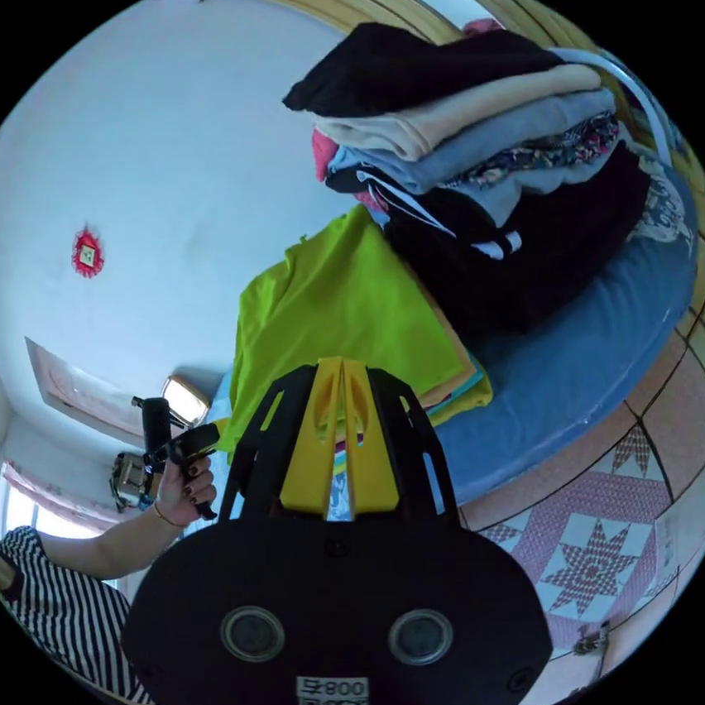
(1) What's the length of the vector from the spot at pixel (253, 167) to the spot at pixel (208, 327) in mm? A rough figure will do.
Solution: around 917 millimetres
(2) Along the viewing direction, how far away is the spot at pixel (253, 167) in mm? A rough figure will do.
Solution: around 742 millimetres
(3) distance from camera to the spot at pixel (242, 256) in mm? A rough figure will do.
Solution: around 1010 millimetres
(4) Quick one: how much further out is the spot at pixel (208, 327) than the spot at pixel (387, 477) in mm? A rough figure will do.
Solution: around 1171 millimetres
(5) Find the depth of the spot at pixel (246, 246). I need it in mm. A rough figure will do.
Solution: around 981 millimetres
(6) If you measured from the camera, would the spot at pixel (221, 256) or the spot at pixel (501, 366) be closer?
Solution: the spot at pixel (501, 366)
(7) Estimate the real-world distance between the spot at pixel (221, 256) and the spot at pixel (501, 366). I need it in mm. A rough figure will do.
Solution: around 1198 millimetres
